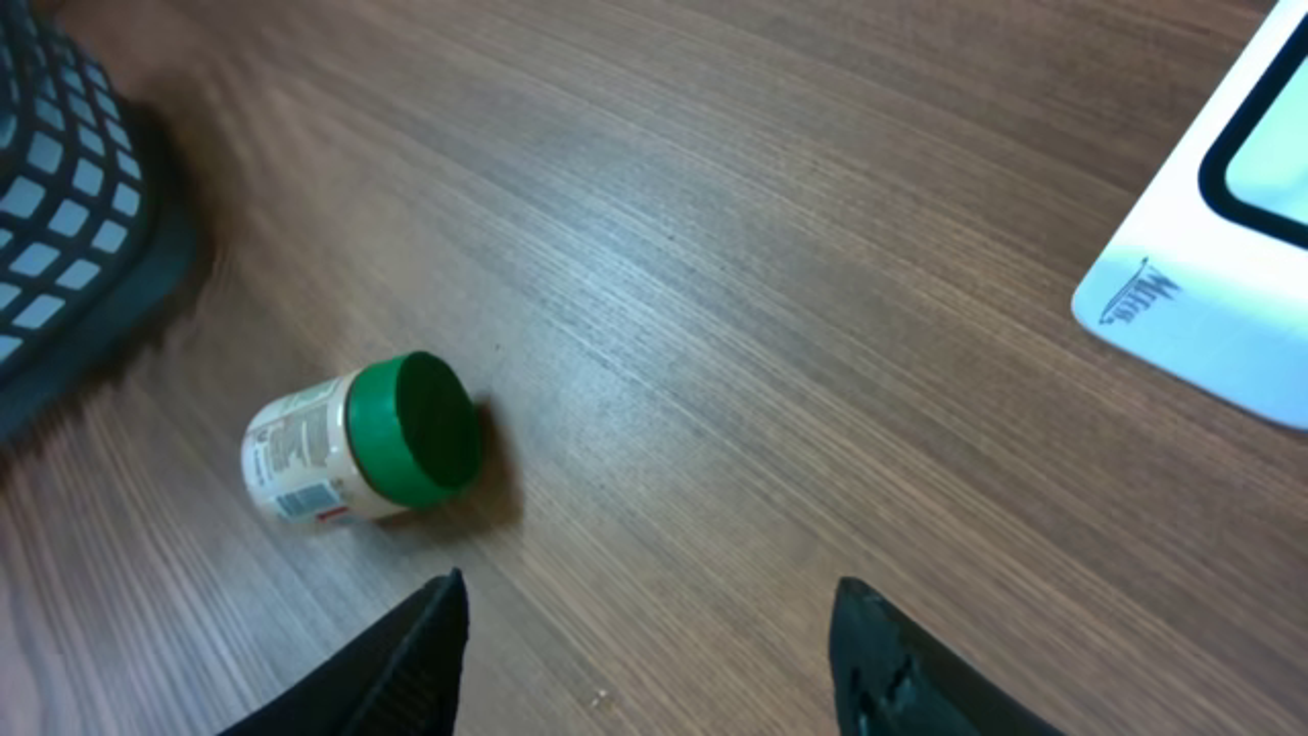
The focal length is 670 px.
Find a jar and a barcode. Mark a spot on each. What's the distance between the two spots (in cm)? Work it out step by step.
Jar: at (360, 448), depth ≈ 26.7 cm
Barcode: at (315, 499), depth ≈ 27.7 cm
Gap in the image plane ≈ 3.3 cm
Depth gap = 27.7 − 26.7 = 1.0 cm
Total distance = √(gap in the image plane² + depth gap²) = √(3.3² + 1.0²) = 3.4 cm
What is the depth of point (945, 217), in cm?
28.4
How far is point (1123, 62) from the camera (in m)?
0.278
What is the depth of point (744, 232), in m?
0.312
